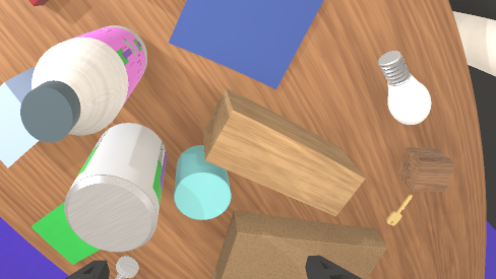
[request] What horizontal-and-vertical displacement aligns the gripper with the bottle? Roughly is fine.
[reply] left by 65 mm, up by 41 mm
[request] To reach the tile at (246, 33), how far do I go left or right, up or down, forward or back? Roughly is fine.
[reply] right by 38 mm, up by 54 mm, forward by 223 mm
[request] What forward advance puts the fingertips level with the can at (119, 190)? Roughly is fine.
[reply] 116 mm
[request] With a tolerance of 51 mm, is the gripper pointed at the cylinder at (200, 186)?
[reply] no
[request] What's the sideways correction so the jaws line up with the tile at (63, 235)? Roughly is fine.
[reply] left by 180 mm
